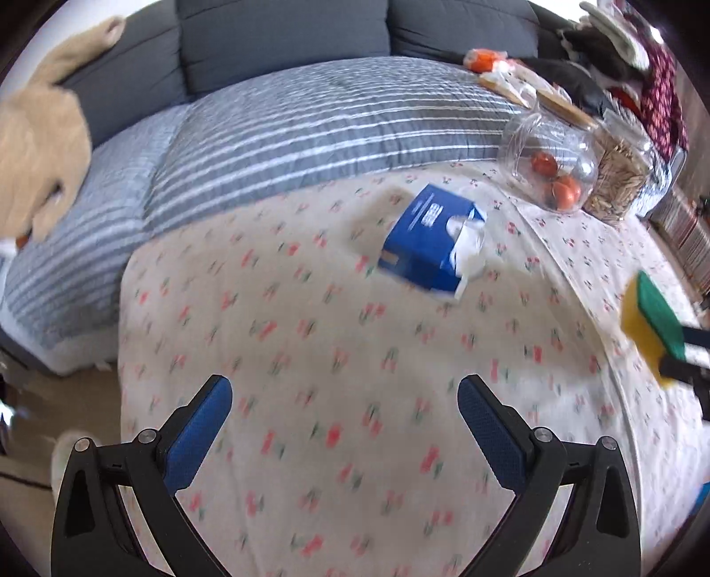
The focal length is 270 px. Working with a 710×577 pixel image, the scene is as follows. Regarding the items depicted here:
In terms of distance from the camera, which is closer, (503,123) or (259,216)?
(259,216)

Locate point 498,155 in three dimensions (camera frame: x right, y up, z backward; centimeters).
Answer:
(20.0, 19.0, -28.2)

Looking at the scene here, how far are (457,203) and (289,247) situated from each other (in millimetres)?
155

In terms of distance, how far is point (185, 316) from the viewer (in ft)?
0.66

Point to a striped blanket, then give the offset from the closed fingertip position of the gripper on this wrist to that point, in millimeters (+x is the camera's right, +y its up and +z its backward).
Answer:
(288, 133), offset (-67, 224, -135)

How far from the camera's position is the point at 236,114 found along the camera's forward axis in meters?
0.32

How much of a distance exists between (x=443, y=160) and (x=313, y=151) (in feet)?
0.52

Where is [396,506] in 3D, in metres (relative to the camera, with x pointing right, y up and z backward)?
(0.029, -0.122, -0.125)

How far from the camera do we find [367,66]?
1.389 feet

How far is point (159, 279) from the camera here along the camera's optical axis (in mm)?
223

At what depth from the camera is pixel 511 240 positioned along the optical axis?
22.1 centimetres

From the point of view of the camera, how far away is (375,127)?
0.886 feet

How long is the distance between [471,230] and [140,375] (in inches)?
12.33

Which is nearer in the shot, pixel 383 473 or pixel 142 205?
pixel 383 473

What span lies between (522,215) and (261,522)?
0.35 meters

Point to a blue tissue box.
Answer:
(428,238)

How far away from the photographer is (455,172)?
27.4 centimetres

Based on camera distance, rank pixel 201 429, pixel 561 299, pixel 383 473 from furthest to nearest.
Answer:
pixel 561 299, pixel 383 473, pixel 201 429

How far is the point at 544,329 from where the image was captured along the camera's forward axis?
17.5 centimetres
